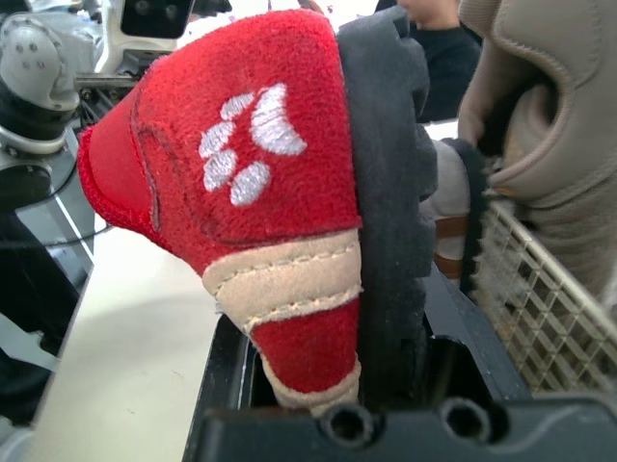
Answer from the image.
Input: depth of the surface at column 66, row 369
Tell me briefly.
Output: 34.8 centimetres or so.
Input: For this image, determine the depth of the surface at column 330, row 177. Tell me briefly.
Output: Close to 5.5 centimetres.
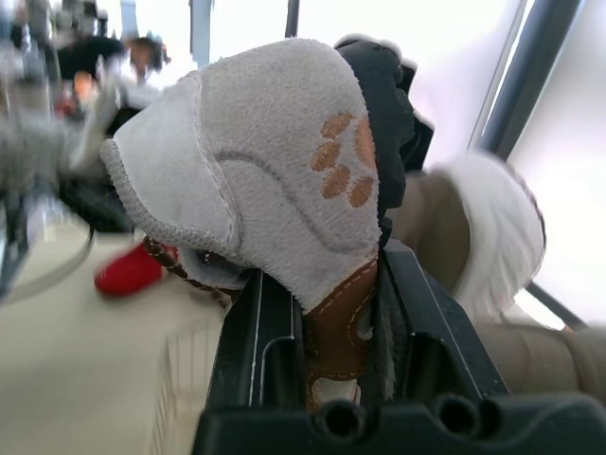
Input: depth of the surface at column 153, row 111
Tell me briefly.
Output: 8.6 centimetres or so.
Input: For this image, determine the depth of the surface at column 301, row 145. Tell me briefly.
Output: Close to 7.3 centimetres.
